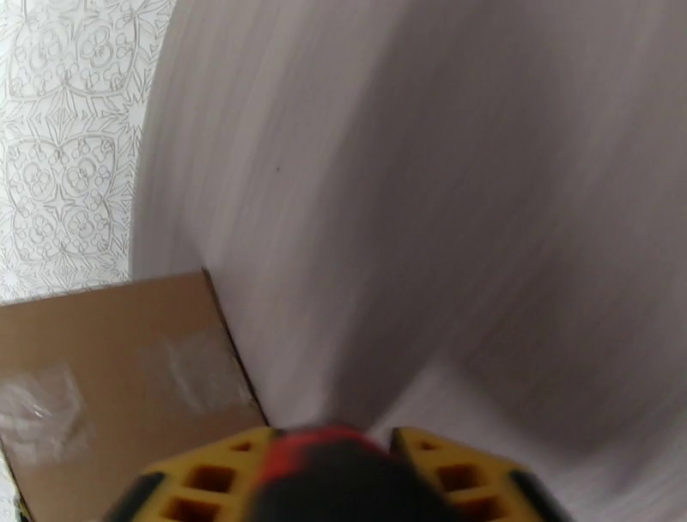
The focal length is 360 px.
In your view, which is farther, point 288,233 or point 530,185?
point 288,233

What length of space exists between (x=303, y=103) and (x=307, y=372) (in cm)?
11.3

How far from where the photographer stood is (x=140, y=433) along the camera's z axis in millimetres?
152

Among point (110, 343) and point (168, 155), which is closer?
point (110, 343)

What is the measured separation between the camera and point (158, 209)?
0.988ft

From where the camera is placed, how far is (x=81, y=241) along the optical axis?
1.358ft

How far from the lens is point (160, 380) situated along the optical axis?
0.173 metres

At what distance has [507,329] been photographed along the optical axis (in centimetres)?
8.5

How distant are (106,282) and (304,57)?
1.719ft

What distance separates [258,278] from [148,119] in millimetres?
275

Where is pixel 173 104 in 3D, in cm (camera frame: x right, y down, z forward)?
(-13.7, -13.1, 25.3)

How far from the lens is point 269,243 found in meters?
0.161

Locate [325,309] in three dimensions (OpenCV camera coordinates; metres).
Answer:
(-0.005, 0.018, 0.138)

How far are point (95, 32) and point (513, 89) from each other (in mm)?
407

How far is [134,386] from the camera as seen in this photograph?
0.536 feet

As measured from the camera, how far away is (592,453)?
0.065 m

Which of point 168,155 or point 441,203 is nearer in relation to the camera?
point 441,203

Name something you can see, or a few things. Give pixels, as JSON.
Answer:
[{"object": "cutter", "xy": [325, 440]}]
